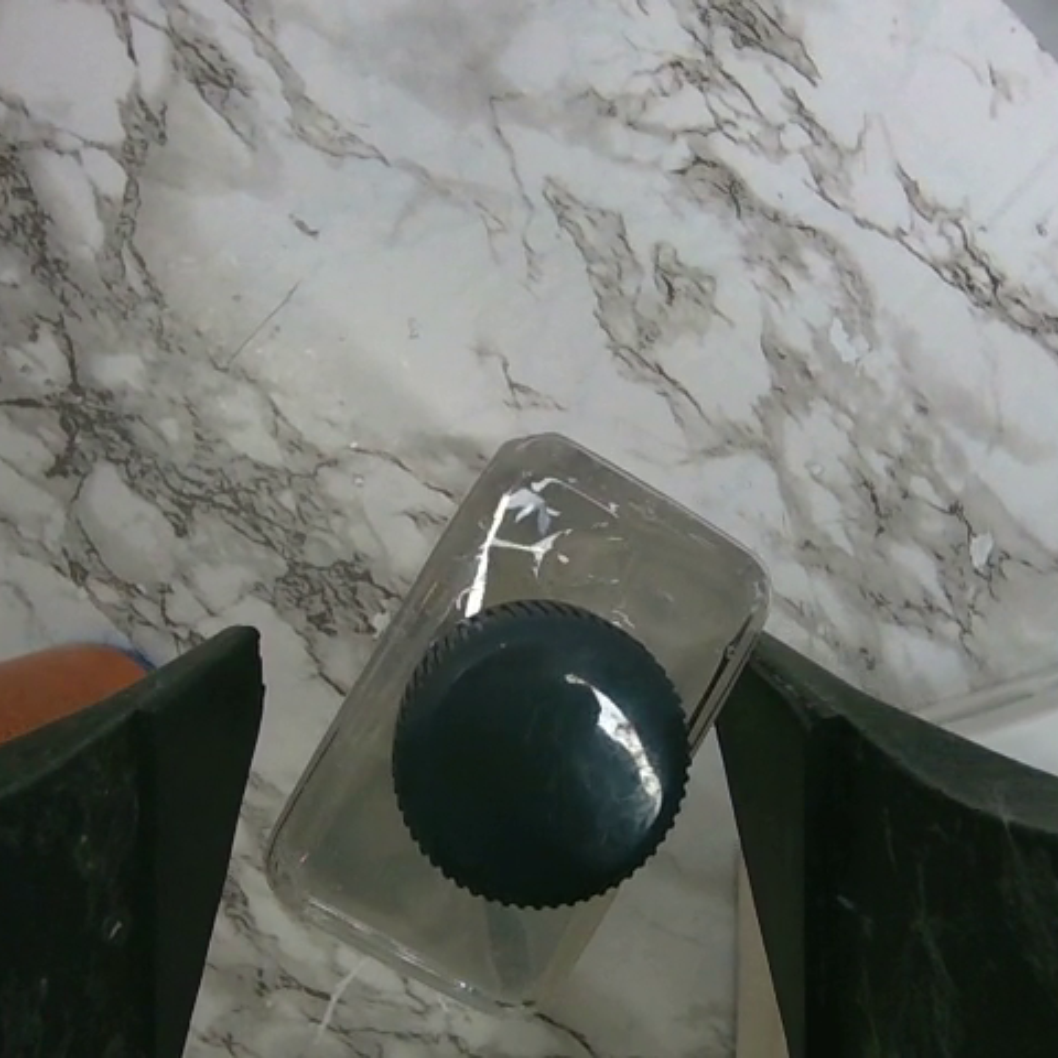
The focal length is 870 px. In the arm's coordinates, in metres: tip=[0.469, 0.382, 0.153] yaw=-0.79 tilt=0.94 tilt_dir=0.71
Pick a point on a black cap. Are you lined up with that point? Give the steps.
Black cap: at (538, 728)
Going straight down, the gripper lands at: (487, 639)
Gap right in the picture ~ 0.002 m
Gap up in the picture ~ -0.006 m
Picture right, in the arm's axes = (cos(yaw), sin(yaw)) = (cos(-0.79), sin(-0.79)) = (0.704, -0.710)
Picture up, in the arm's axes = (-sin(yaw), cos(yaw)) = (0.710, 0.704)
Move = gap right * picture right + gap up * picture up = 0.002 * (0.704, -0.710) + (-0.006) * (0.710, 0.704) = (-0.003, -0.006) m
Target = tip + move = (0.469, 0.382) + (-0.003, -0.006) = (0.466, 0.376) m
Distance to move = sqrt((-0.003)**2 + (-0.006)**2) = 0.007 m
Lined up (within 0.02 m)? 0.007 < 0.02, so yes
